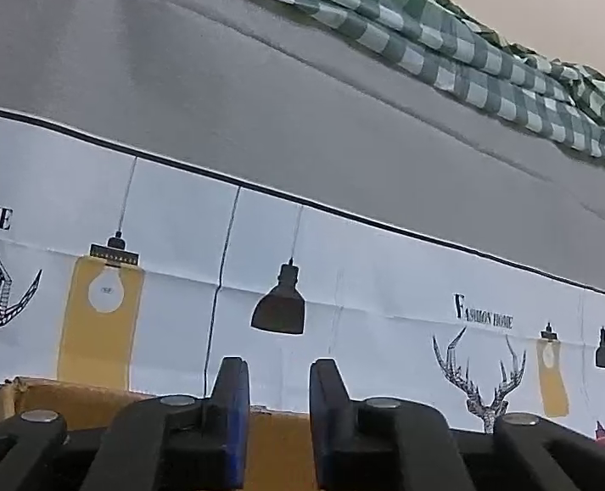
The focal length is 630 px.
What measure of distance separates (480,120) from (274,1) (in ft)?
1.05

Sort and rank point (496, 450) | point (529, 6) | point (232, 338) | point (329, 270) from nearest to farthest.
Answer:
point (496, 450) < point (232, 338) < point (329, 270) < point (529, 6)

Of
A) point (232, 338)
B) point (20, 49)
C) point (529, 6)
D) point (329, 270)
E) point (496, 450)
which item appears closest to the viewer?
point (496, 450)

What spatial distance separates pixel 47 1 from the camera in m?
0.42

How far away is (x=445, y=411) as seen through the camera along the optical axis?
0.67 meters

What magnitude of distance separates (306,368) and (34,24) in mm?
383

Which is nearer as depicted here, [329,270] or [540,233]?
[329,270]

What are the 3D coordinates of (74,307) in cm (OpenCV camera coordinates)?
(-17.5, 4.8, 46.2)

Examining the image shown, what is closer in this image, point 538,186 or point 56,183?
point 56,183

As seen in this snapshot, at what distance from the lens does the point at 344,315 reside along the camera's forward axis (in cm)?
61.6

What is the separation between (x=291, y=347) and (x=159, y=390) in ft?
0.44

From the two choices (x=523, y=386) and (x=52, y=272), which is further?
(x=523, y=386)

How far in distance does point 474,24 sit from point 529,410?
0.49m

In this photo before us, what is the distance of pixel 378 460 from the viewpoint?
0.10 m

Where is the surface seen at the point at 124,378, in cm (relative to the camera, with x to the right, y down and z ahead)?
(-14.2, 10.8, 48.6)

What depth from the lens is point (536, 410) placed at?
76.1 cm

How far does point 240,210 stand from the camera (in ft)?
1.79

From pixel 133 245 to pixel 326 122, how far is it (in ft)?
0.72

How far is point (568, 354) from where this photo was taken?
0.84 m

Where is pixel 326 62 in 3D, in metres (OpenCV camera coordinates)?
(0.023, -0.173, 0.582)

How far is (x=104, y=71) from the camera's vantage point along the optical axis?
0.46 metres

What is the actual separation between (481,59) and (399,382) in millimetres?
385

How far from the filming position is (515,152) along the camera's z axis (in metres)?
0.78
